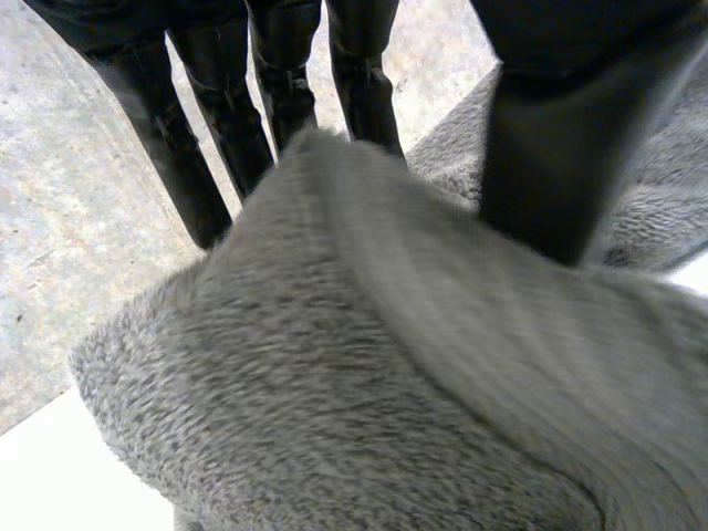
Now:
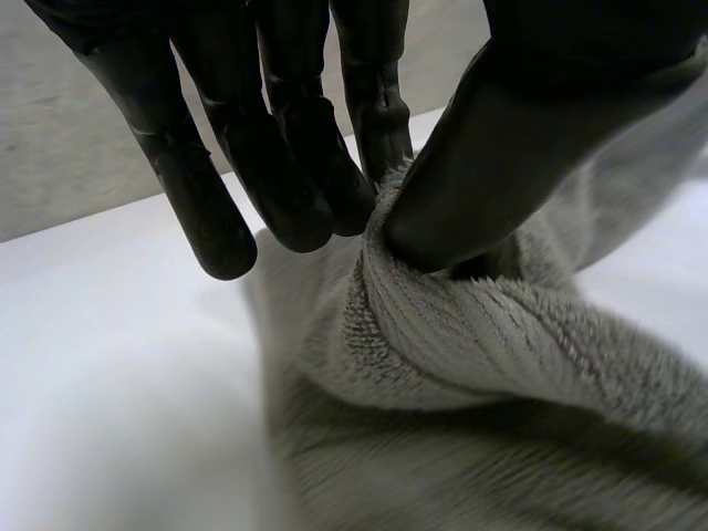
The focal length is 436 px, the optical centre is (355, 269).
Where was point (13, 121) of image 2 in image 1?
[13, 291]
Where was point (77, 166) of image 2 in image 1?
[88, 313]
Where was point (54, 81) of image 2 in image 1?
[42, 238]
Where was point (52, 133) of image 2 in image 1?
[54, 289]
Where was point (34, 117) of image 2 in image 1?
[33, 281]
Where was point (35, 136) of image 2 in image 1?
[39, 298]
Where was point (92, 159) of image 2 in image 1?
[101, 302]
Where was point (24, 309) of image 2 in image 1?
out of view
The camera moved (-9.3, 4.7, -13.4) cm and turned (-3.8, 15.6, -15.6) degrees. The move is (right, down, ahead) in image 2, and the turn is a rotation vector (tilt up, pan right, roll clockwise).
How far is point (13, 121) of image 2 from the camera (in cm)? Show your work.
Same point in image 1: (13, 291)
Lens distortion: small
Without the rotation = (13, 291) rotated by (3.8, -15.6, 15.6) degrees = (-227, 121)
Shift in x = -227 - 13 = -240 px
Pixels from centre = -227 - 355 = -582 px
Depth = (focal length · move right - pixels from centre · move ahead) / shift = (436 · (-9.3) - (-582) · (-13.4)) / (-240) = (-4054.8 - 7798.8) / (-240) = -11853.6 / (-240) = 49.4 cm
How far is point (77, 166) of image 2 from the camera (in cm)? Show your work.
Same point in image 1: (88, 313)
Lens distortion: small
Without the rotation = (88, 313) rotated by (3.8, -15.6, 15.6) degrees = (-111, 181)
Shift in x = -111 - 77 = -188 px
Pixels from centre = -111 - 355 = -466 px
Depth = (focal length · move right - pixels from centre · move ahead) / shift = (436 · (-9.3) - (-466) · (-13.4)) / (-188) = (-4054.8 - 6244.4) / (-188) = -10299.2 / (-188) = 54.8 cm
